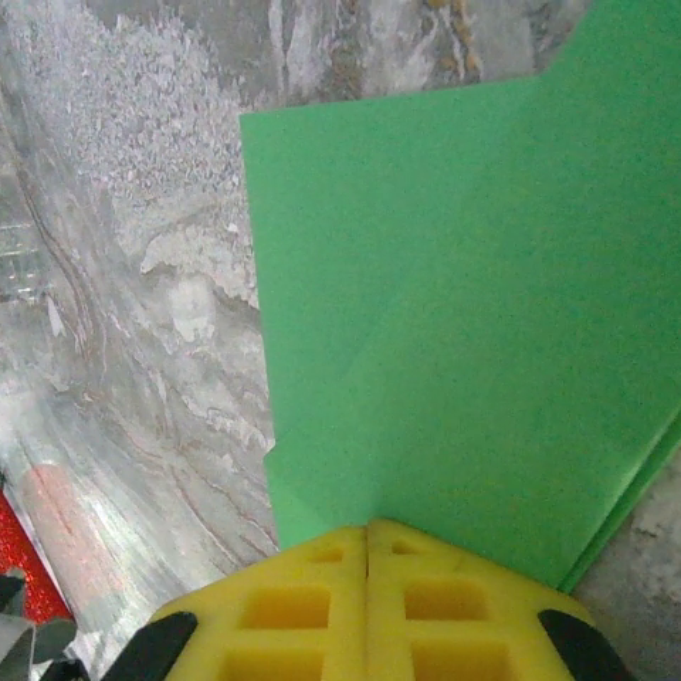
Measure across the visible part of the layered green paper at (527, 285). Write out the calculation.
True size ≈ 5.9 cm
Endpoints: (527, 80), (527, 573)
Size in pixels = 573 - 80 = 493 px
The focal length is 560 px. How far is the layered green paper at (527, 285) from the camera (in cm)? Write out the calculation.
Distance = focal length * true size / size in pixels = 560 * 5.9 / 493 = 6.7 cm
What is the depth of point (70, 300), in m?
0.205
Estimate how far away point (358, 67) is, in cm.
7.3
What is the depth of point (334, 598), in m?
0.067
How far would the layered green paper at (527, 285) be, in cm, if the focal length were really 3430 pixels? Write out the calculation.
Distance = focal length * true size / size in pixels = 3430 * 5.9 / 493 = 41.0 cm
